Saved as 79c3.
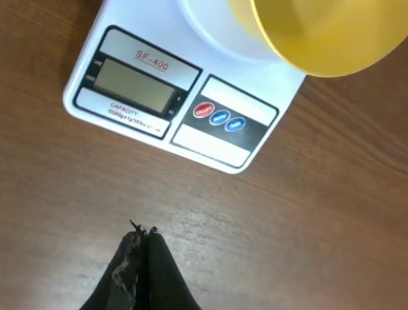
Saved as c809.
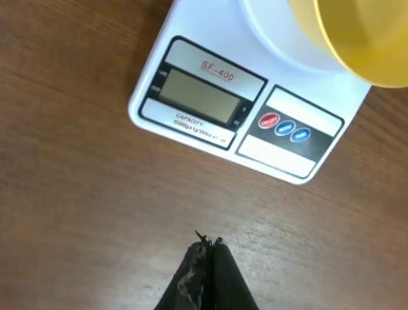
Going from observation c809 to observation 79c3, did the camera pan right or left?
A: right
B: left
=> A
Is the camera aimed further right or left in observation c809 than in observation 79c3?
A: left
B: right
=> A
